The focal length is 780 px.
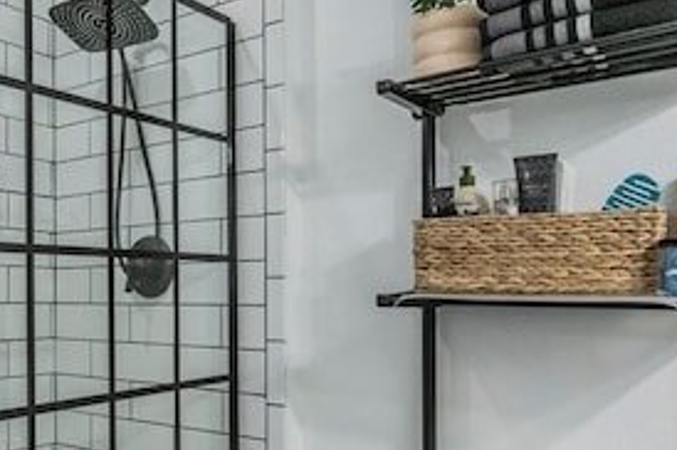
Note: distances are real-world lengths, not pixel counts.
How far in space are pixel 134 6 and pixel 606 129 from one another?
3.02 feet

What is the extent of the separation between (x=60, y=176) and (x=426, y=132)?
0.71 meters

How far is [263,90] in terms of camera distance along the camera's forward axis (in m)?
1.78

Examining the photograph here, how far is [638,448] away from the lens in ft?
4.69

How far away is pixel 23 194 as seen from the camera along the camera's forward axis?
50.8 inches

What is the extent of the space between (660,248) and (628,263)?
0.15ft

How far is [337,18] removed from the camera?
5.72 feet

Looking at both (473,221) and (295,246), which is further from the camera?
(295,246)

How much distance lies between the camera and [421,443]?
1.61 metres

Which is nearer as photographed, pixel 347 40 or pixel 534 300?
pixel 534 300

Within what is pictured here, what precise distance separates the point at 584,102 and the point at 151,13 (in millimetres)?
856

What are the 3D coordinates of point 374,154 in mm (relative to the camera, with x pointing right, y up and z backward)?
(64, 147, -1682)

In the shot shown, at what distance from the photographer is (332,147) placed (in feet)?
5.66

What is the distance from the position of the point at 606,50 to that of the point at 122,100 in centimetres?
86

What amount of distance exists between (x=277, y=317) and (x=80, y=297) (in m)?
0.48

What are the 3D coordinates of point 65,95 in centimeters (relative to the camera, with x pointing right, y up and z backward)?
(-51, 24, -138)

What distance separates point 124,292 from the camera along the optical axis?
1512 mm

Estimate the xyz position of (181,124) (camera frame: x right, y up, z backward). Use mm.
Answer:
(-348, 220, -1680)

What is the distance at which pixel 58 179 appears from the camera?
137cm

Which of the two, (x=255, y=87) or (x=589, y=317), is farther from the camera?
(x=255, y=87)

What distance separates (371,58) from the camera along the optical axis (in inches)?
67.1
